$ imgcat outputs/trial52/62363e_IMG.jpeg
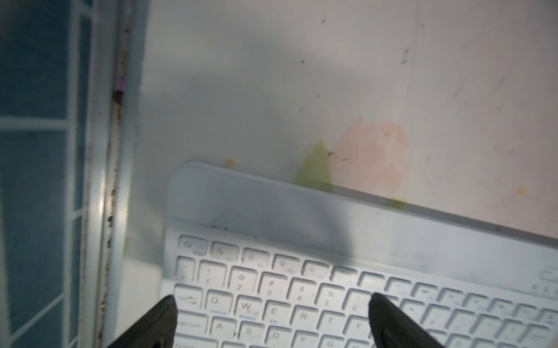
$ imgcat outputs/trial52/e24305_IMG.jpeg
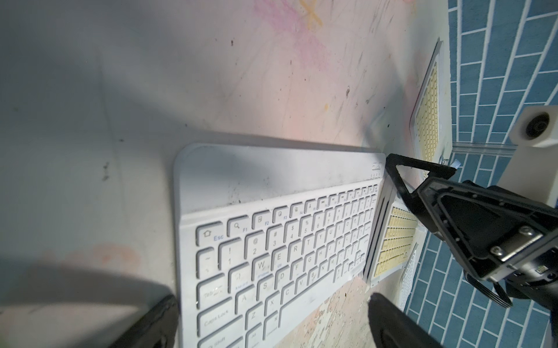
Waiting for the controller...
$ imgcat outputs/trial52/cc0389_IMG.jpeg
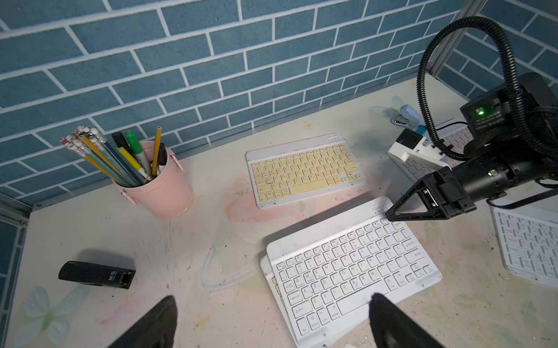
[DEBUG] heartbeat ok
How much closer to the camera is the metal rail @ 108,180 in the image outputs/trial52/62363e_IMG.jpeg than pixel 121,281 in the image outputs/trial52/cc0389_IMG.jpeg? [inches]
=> 7.1
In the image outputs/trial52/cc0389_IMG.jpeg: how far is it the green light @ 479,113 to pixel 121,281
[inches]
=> 22.6
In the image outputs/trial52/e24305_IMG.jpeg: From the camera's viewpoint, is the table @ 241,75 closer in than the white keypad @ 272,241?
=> Yes.
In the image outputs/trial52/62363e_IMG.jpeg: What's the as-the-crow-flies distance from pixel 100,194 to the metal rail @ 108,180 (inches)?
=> 0.5
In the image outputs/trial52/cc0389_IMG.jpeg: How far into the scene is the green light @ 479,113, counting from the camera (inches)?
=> 9.6
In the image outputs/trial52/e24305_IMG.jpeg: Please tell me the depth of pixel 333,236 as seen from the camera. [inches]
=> 7.7
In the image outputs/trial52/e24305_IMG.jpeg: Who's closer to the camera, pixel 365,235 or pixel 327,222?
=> pixel 327,222
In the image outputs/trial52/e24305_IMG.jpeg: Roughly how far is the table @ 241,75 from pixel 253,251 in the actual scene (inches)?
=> 3.7
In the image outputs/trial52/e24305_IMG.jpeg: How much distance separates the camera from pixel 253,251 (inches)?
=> 4.8
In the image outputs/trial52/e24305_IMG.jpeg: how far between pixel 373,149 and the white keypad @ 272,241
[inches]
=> 6.4
